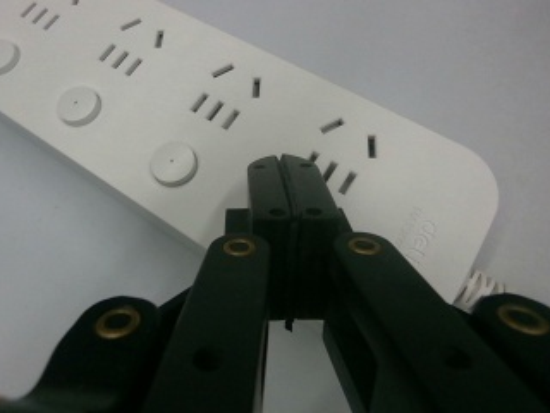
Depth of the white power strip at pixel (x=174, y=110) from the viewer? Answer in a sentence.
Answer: The white power strip at pixel (x=174, y=110) is at a depth of 12.2 centimeters.
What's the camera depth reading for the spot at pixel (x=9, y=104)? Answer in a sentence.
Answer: The spot at pixel (x=9, y=104) is at a depth of 12.7 centimeters.
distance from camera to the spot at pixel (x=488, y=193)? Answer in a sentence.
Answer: The camera is separated from the spot at pixel (x=488, y=193) by 10.8 centimeters.
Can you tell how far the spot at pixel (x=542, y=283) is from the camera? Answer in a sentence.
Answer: The distance between the camera and the spot at pixel (x=542, y=283) comes out to 12.9 centimeters.
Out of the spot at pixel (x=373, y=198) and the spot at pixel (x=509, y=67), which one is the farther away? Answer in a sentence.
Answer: Of the spot at pixel (x=373, y=198) and the spot at pixel (x=509, y=67), the more remote from the camera is the spot at pixel (x=509, y=67).
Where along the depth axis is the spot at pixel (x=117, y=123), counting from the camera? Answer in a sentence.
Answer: The distance between the lens and the spot at pixel (x=117, y=123) is 12.2 centimeters.
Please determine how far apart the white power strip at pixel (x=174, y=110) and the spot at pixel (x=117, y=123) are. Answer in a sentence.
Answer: The Euclidean distance from the white power strip at pixel (x=174, y=110) to the spot at pixel (x=117, y=123) measures 2.0 centimeters.
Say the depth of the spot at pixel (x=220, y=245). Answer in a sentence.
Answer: In camera coordinates, the spot at pixel (x=220, y=245) has a depth of 7.4 centimeters.
